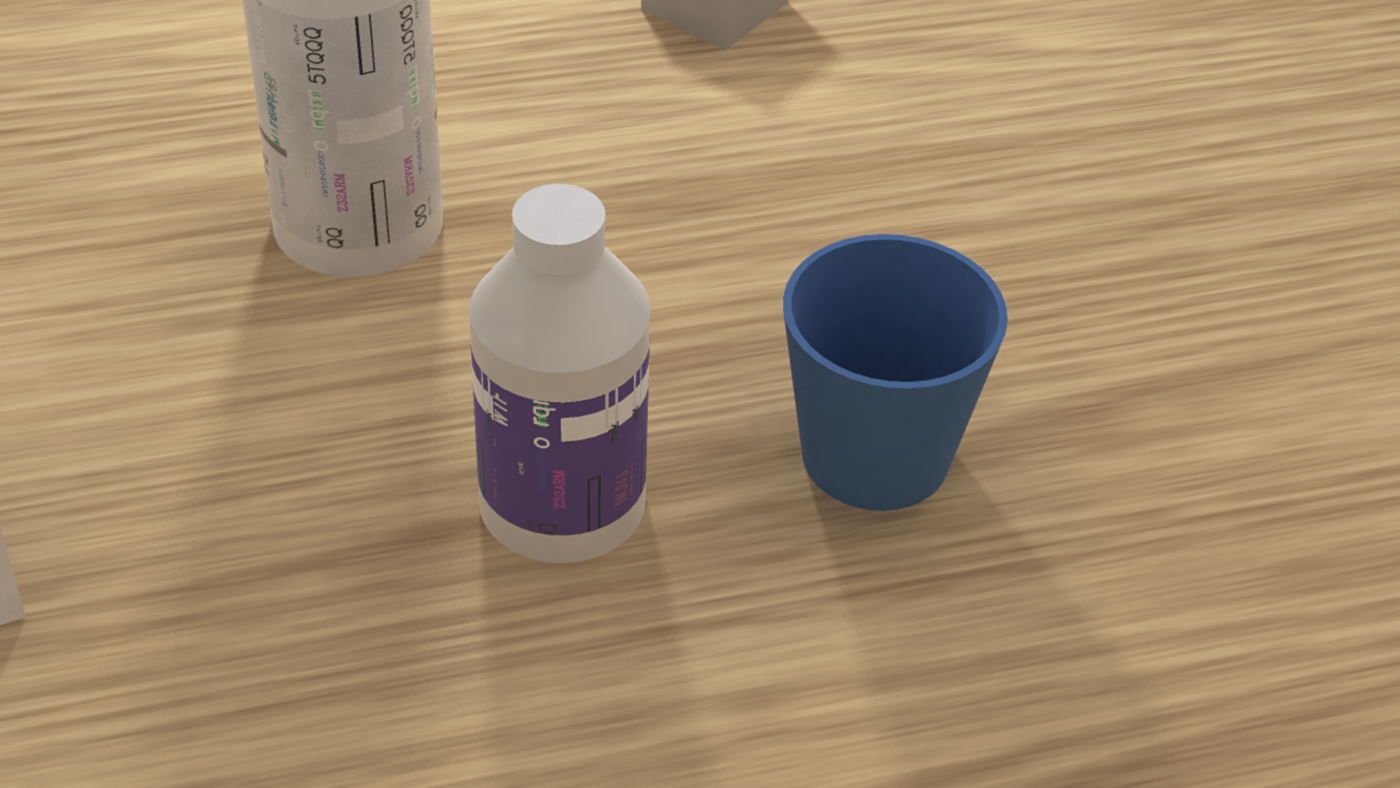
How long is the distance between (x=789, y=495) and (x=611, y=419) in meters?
0.099

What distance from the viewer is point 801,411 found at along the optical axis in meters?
0.803

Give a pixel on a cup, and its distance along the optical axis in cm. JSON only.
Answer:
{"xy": [888, 336], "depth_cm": 83.5}

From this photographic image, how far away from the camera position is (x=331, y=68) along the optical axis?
2.703 ft

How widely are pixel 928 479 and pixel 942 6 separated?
0.316 meters

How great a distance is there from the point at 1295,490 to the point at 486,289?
1.036 feet

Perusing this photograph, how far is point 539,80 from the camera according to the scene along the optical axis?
0.993 meters

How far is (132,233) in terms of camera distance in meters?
0.912

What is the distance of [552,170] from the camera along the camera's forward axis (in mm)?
949

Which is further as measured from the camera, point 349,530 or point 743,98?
point 743,98

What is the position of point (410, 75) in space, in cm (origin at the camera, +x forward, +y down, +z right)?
(84.5, -12.1, -11.0)

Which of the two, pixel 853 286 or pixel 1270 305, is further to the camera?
pixel 1270 305

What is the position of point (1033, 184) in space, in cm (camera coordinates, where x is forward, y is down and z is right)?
(95.4, -9.0, 14.3)

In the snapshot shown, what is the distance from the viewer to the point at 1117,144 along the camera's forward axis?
97.5 centimetres

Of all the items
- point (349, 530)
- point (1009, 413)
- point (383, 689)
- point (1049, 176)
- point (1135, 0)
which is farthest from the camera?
point (1135, 0)

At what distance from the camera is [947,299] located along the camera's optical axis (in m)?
0.816

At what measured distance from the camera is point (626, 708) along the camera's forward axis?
0.752 metres

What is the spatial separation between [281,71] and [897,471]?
27.2 cm
